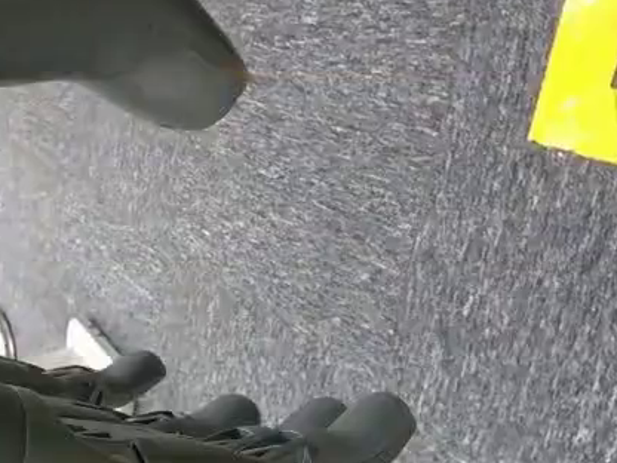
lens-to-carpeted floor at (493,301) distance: 654 millimeters
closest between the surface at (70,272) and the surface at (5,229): The surface at (70,272)
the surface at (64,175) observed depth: 1393 millimeters
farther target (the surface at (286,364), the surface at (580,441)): The surface at (286,364)
